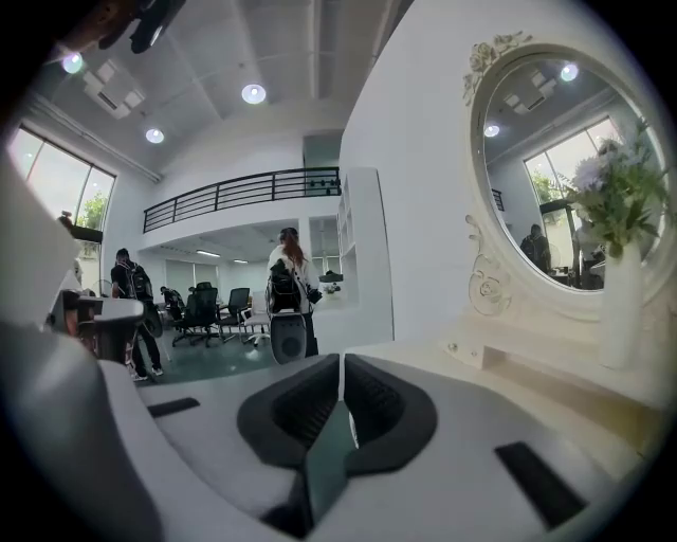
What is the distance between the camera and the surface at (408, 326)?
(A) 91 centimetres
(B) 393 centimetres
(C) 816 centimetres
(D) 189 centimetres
(A)
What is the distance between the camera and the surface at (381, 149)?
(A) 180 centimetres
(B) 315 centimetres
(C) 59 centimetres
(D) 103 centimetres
(D)
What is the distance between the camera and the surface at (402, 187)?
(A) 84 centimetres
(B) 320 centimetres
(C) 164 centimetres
(A)
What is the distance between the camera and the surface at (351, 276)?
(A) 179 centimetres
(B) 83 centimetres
(A)
